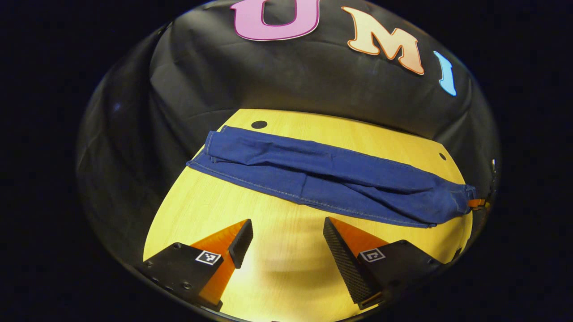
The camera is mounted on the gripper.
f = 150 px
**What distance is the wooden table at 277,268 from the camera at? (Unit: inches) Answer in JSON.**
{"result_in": 6.1}

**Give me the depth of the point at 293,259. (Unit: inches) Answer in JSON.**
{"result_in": 6.5}

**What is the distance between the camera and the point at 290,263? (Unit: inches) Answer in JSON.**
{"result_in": 6.3}

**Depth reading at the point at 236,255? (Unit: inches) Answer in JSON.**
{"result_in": 3.3}

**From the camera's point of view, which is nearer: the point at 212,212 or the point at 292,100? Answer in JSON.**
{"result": "point at 212,212"}

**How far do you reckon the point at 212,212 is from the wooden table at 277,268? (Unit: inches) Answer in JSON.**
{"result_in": 6.0}

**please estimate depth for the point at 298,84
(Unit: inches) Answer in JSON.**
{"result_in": 14.8}

